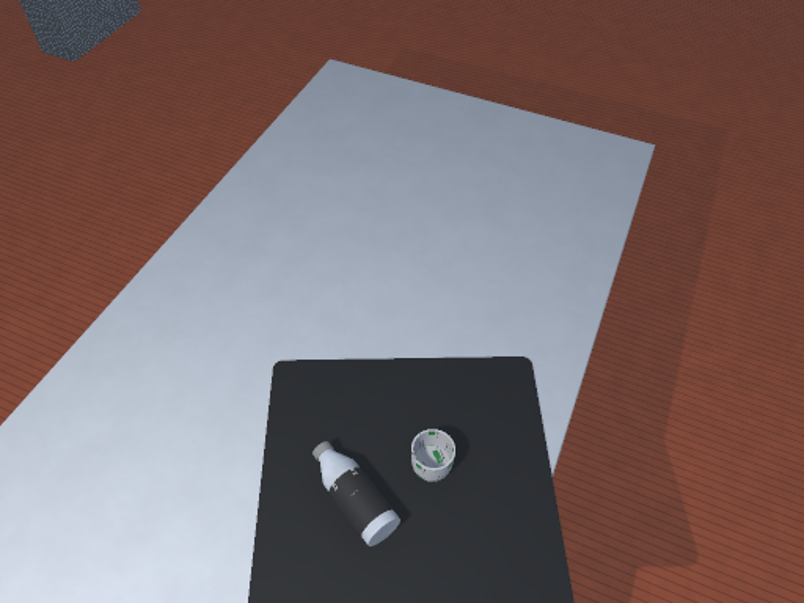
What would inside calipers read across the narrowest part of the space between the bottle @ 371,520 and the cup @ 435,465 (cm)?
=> 6.7 centimetres
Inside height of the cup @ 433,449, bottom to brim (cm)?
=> 4.3 centimetres
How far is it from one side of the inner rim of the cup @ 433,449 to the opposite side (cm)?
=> 6.0 centimetres
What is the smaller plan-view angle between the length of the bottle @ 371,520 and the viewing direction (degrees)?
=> 39 degrees
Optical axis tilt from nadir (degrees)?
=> 38 degrees
